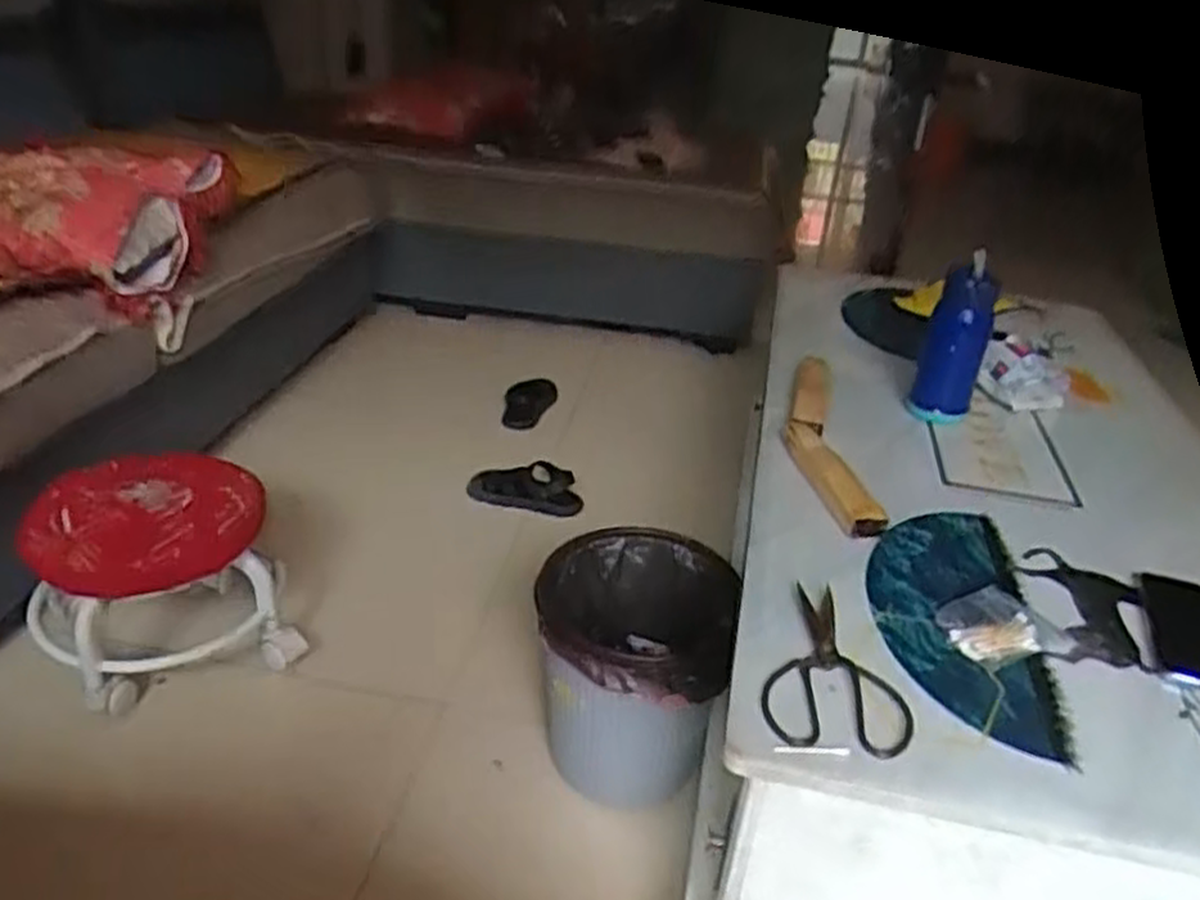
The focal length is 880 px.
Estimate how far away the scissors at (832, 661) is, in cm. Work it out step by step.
Edges: (795, 584), (905, 750)
Real size across the line of sight ≈ 16.8 cm
Size in pixels = √((905 − 795)² + (750 − 584)²) = 199 px
Depth = focal length × real size / size in pixels = 880 × 16.8 / 199 = 74.3 cm
